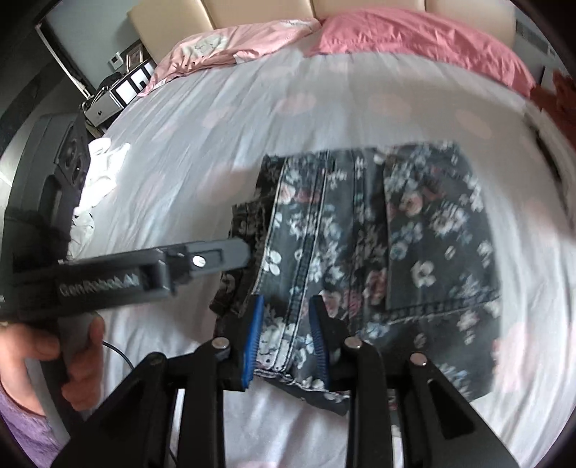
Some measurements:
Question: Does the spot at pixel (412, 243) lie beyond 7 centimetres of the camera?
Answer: Yes.

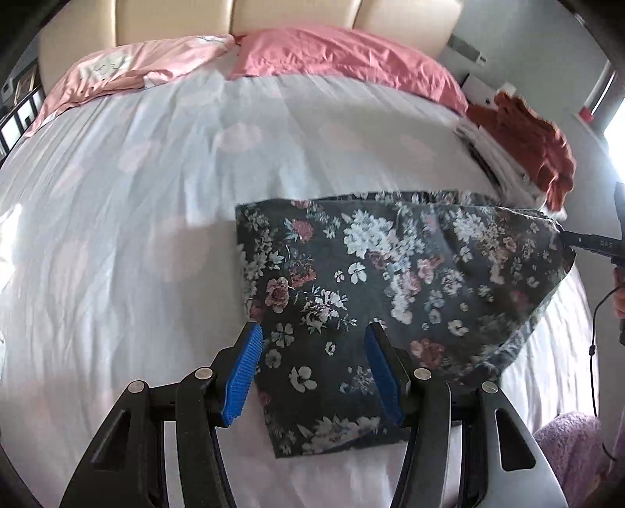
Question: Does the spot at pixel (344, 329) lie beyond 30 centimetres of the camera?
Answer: No.

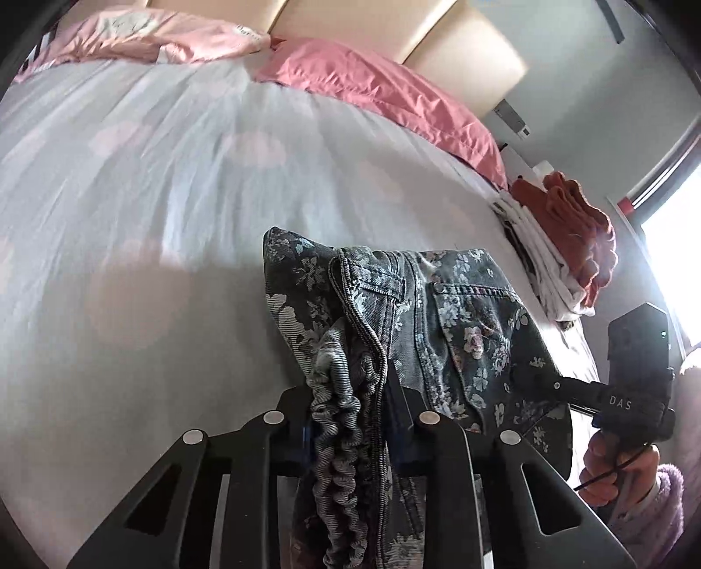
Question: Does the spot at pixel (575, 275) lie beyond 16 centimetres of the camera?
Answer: Yes.

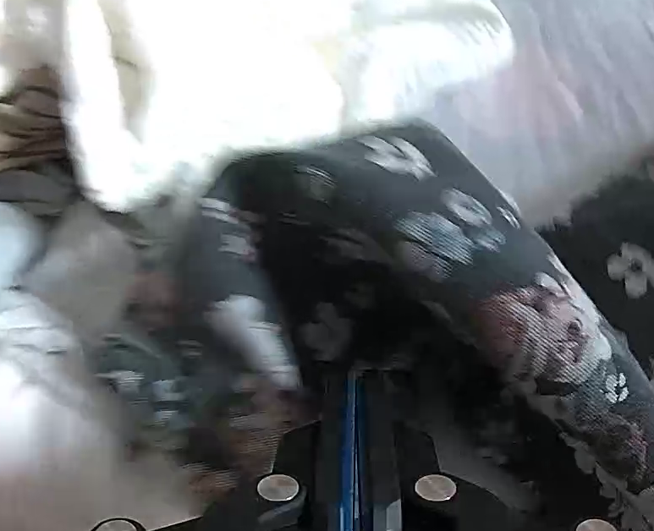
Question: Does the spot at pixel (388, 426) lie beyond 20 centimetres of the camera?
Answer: No.

